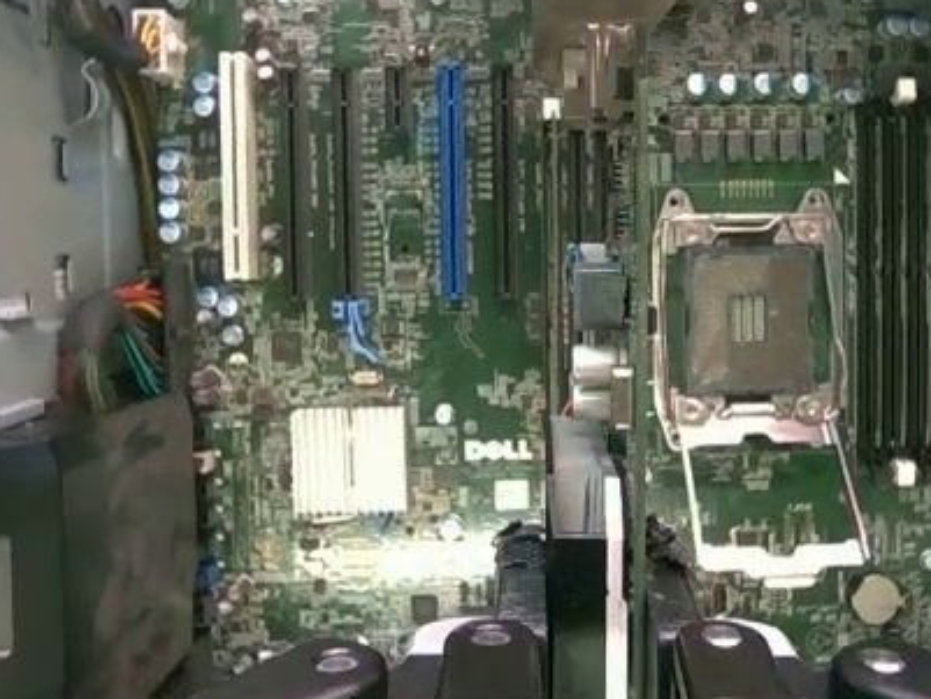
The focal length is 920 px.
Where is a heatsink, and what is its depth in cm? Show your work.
Position in the image: (347, 447)
Opposite edges: (294, 462), (405, 459)
Apparent span = sqrt((405 - 294)**2 + (462 - 459)**2) = 111 px
Actual span ~ 4.3 cm
Depth = focal length * actual span / apparent span = 920 * 4.3 / 111 = 35.6 cm
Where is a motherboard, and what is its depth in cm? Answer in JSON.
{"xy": [713, 268], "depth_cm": 36.0}
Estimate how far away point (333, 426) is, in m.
0.35
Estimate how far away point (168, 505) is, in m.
0.31
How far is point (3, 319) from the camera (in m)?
0.26
